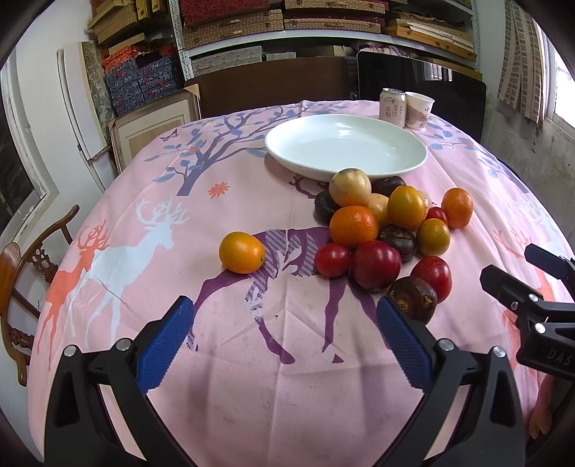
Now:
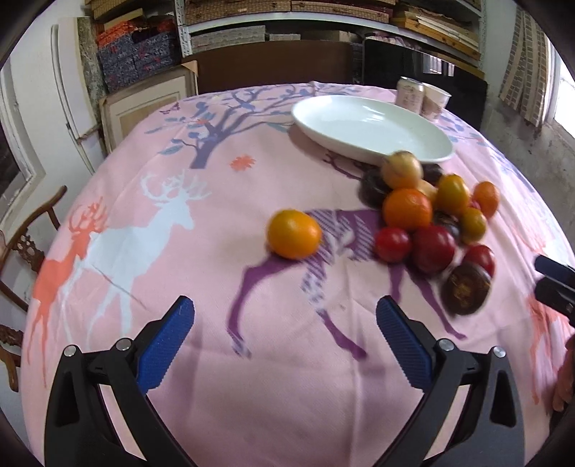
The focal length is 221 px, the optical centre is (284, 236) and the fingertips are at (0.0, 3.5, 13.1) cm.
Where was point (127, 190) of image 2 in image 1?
[125, 215]
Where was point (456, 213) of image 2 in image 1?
[411, 226]
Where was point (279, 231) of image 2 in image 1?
[227, 251]
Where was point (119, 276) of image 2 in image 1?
[114, 285]
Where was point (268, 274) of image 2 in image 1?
[221, 286]
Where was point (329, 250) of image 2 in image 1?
[276, 266]
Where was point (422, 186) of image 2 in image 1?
[375, 201]
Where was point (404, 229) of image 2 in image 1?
[344, 246]
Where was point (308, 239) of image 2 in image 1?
[251, 257]
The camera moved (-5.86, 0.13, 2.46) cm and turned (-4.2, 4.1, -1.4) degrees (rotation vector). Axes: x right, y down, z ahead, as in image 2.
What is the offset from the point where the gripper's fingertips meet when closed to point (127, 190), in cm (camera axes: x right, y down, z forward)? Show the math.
In image 1: (125, 215)
Lens distortion: too large to triangulate
Estimated depth ≈ 22.4 cm
Right of the camera ≈ -19.8 cm
Down from the camera ≈ -5.8 cm
Offset = (right, down, depth) − fingertips = (-19.8, -5.8, 22.4) − (0.0, 3.5, 13.1) = (-19.8, -9.3, 9.3) cm
Between the fingers? no
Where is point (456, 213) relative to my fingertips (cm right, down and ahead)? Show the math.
In image 1: (411, 226)
Lens distortion: too large to triangulate
Estimated depth ≈ 15.7 cm
Right of the camera ≈ 15.9 cm
Down from the camera ≈ -2.1 cm
Offset = (right, down, depth) − fingertips = (15.9, -2.1, 15.7) − (0.0, 3.5, 13.1) = (15.9, -5.6, 2.6) cm
Between the fingers? no
